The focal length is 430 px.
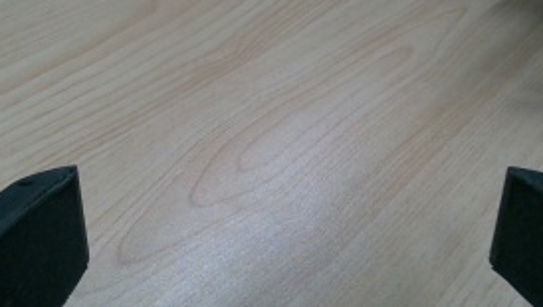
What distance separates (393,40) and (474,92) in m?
0.045

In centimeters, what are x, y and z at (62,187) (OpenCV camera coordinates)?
(-4.1, 0.7, 8.0)

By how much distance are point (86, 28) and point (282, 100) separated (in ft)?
0.385

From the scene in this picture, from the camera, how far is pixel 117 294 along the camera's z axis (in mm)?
119

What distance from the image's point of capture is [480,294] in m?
0.119

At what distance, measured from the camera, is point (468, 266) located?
12.4 centimetres

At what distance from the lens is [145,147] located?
0.522 feet

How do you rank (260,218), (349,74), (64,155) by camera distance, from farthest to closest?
(349,74)
(64,155)
(260,218)

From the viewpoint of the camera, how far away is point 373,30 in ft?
0.683

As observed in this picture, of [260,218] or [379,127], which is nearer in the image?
[260,218]

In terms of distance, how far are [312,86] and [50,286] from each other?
0.131m

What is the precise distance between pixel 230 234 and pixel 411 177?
6.3 centimetres

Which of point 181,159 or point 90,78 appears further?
point 90,78

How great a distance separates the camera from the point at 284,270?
0.405 feet

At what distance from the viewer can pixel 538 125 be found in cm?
16.3

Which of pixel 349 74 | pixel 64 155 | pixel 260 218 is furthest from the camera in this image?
pixel 349 74

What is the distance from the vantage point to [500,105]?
17.0cm

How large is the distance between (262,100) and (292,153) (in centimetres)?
3.2

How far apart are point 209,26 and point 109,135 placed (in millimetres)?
83

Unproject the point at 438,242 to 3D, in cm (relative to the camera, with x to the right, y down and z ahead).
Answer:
(4.9, 2.6, 12.9)

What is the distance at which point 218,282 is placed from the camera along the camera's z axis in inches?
4.79

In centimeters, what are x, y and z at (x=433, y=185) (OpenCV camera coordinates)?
(5.3, 1.0, 14.4)

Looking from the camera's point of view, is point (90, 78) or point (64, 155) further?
point (90, 78)
